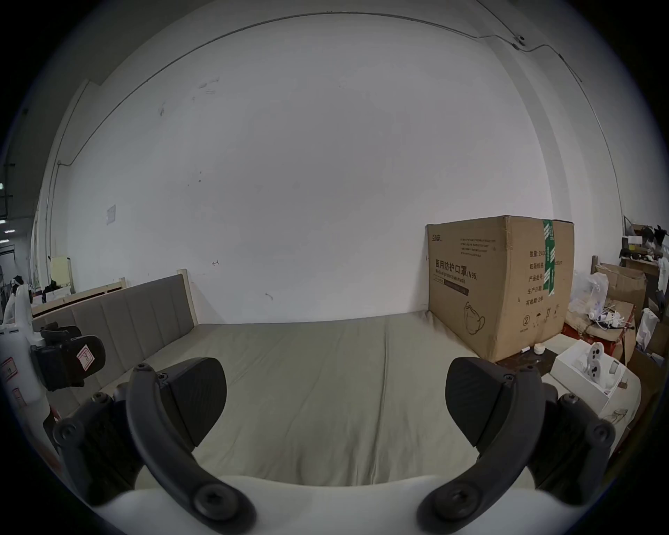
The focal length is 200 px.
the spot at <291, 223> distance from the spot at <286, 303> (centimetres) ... 45.8
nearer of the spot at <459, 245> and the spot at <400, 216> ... spot at <459, 245>
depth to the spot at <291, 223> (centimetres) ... 104.6
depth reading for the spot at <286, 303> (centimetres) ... 111.1
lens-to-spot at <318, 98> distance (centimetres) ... 91.7
